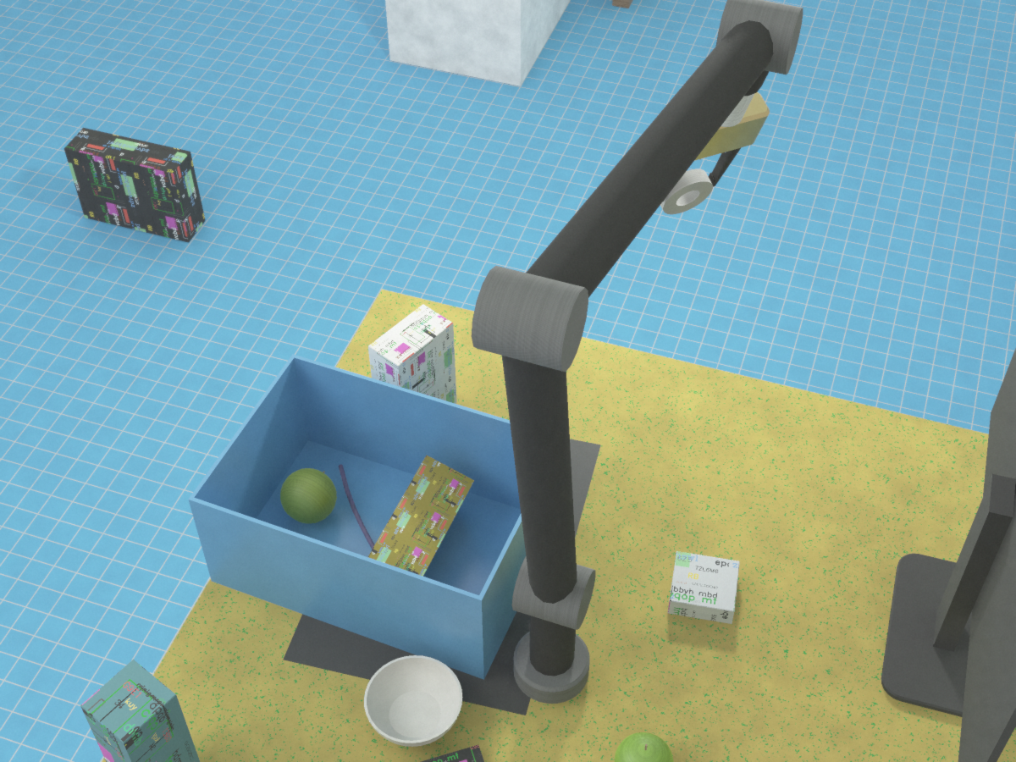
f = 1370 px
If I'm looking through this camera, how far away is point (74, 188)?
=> ~3.55 metres
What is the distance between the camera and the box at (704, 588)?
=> ~1.71 metres
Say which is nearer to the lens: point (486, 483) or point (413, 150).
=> point (486, 483)
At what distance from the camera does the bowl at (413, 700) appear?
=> ~1.63 metres
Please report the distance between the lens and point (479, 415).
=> ~1.72 metres
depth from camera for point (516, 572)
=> ~1.66 metres
